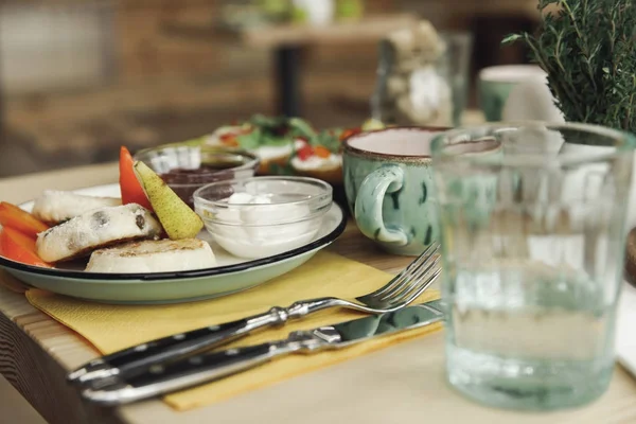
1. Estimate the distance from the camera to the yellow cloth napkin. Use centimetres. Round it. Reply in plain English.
The depth is 62 centimetres.
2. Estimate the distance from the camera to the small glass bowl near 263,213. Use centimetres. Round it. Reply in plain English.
The depth is 65 centimetres.
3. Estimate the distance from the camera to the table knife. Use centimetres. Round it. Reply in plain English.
The depth is 55 centimetres.
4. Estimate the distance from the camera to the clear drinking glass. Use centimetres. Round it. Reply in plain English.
The depth is 51 centimetres.
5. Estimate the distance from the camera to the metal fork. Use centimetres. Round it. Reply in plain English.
The depth is 57 centimetres.
